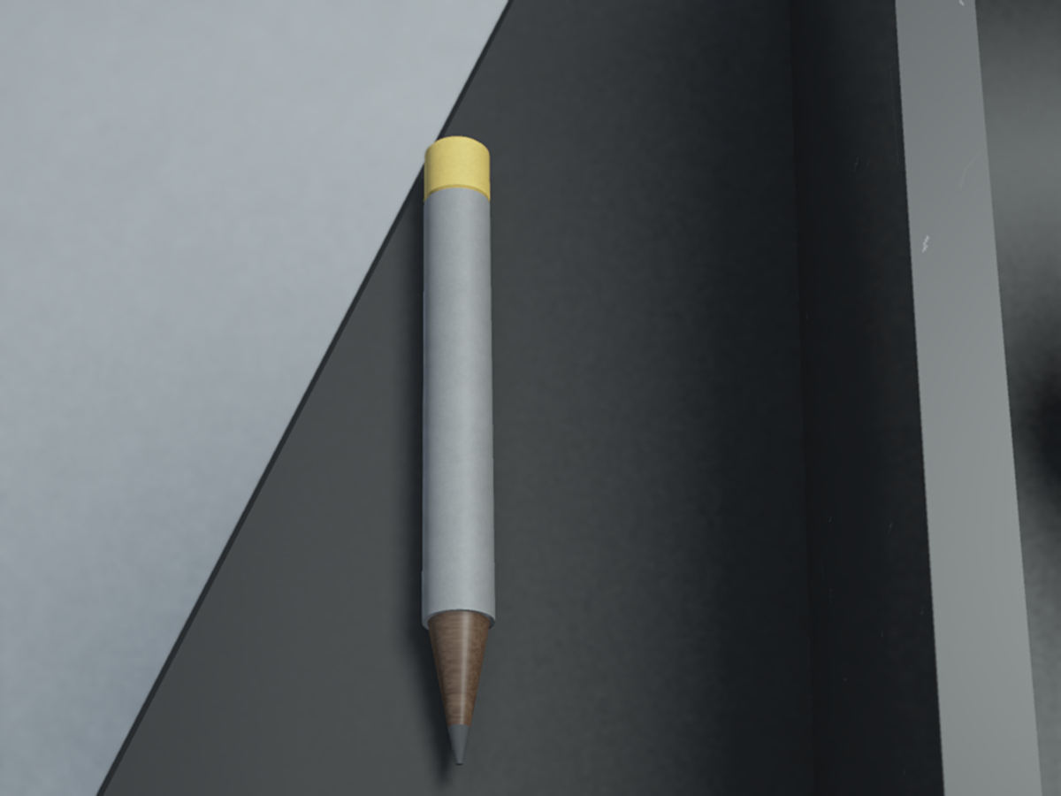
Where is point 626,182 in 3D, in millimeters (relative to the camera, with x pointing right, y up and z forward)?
(23, 51, 480)

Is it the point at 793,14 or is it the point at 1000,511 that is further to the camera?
the point at 793,14

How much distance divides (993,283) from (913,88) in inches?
1.55

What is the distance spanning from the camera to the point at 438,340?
444 millimetres

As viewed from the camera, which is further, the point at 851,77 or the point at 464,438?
the point at 464,438

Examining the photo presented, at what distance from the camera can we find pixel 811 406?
43.9 centimetres

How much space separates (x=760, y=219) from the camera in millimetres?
476

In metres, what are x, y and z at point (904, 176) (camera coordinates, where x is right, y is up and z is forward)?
(0.062, 0.037, 0.340)

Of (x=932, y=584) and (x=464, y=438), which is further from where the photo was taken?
(x=464, y=438)

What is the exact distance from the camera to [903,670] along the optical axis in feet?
1.07

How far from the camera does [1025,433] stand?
1.471 ft

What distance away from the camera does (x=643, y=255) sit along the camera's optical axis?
0.47m

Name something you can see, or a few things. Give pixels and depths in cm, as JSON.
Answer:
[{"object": "marker", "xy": [457, 424], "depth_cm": 43.3}]

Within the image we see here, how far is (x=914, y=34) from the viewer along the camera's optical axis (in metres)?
0.35

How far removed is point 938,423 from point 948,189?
4.4 centimetres

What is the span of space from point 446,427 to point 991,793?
6.79 inches

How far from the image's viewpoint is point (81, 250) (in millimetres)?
1310

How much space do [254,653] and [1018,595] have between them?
0.586ft
